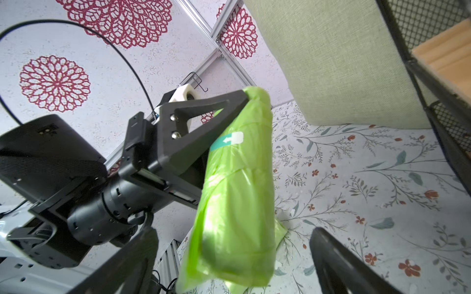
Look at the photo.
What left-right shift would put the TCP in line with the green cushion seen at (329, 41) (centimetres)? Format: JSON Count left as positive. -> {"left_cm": -15.6}
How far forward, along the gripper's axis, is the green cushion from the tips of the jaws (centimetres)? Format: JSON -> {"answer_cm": 25.1}
